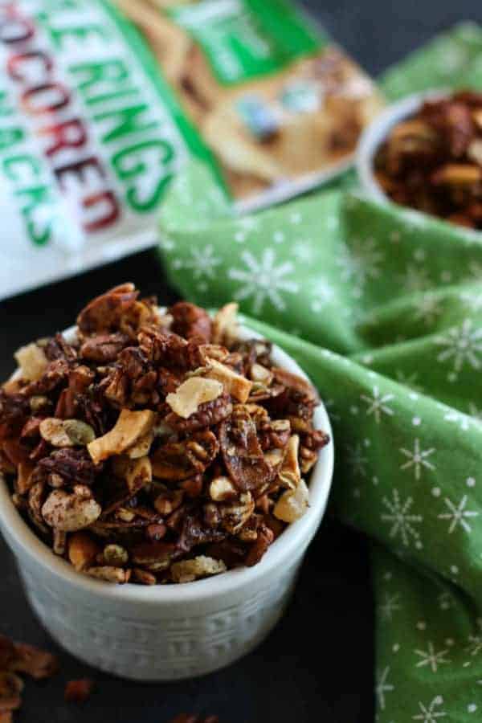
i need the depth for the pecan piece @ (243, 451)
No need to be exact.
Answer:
38cm
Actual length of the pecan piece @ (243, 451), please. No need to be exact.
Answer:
2cm
